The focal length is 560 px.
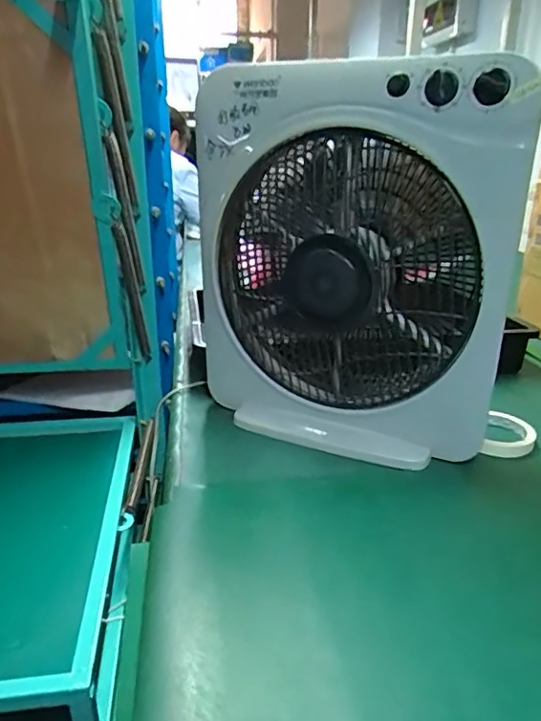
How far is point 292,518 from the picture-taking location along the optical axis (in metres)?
0.56

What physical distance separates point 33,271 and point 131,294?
149mm

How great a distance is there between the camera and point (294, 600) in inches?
18.01

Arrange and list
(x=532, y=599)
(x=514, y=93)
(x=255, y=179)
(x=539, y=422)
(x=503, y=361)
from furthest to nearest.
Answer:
(x=503, y=361) → (x=539, y=422) → (x=255, y=179) → (x=514, y=93) → (x=532, y=599)

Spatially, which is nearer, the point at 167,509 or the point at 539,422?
the point at 167,509

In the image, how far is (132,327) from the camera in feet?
3.01

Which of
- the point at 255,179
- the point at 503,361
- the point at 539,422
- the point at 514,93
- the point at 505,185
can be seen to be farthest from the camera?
the point at 503,361

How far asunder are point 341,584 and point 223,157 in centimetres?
48.2

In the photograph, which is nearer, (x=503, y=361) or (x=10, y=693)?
(x=10, y=693)

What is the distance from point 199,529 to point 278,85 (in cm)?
46.3

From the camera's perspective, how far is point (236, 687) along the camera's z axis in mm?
379

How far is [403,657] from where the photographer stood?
1.327ft

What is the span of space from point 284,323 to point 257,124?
0.23 m

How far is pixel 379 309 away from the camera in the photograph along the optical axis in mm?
626

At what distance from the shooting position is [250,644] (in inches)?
16.24

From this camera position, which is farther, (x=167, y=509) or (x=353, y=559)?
(x=167, y=509)

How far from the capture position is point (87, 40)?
690mm

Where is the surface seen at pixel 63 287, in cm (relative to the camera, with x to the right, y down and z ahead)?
(-29.8, -10.5, 81.8)

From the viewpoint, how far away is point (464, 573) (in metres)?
0.48

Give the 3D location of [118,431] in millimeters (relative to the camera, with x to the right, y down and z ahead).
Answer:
(-265, 124, 972)

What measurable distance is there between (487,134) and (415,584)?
416 mm

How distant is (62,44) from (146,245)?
30.5 cm

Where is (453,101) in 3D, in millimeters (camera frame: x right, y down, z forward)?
(170, -240, 525)
